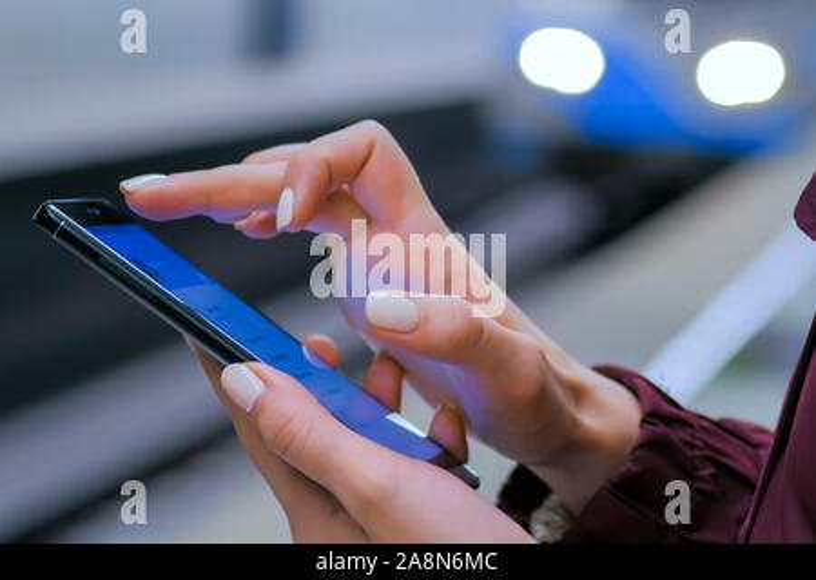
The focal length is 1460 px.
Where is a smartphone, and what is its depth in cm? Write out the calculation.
Location: (225, 319)
Opposite edges: (44, 203), (476, 486)
Span in the image = √((476 − 44)² + (486 − 203)²) = 516 px
Physical span ≈ 14.3 cm
Distance from the camera = focal length × physical span / span in the image = 1460 × 14.3 / 516 = 40.5 cm
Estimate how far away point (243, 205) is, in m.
0.462
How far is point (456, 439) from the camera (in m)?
0.442
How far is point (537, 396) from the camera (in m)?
0.449
